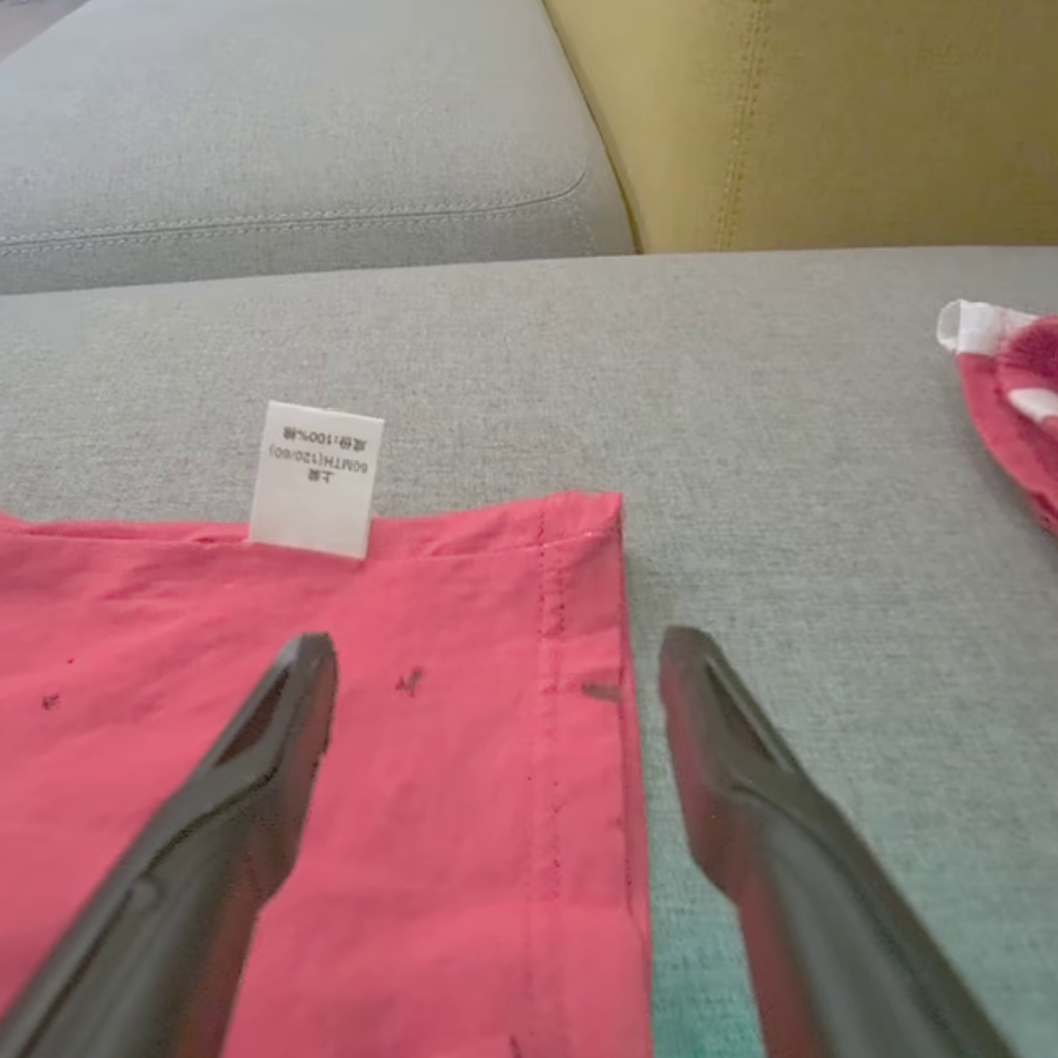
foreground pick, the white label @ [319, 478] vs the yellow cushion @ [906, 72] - the white label
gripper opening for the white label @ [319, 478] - 2.6 centimeters
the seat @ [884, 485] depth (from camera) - 20.6 centimeters
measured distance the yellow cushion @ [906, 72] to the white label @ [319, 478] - 38.0 centimeters
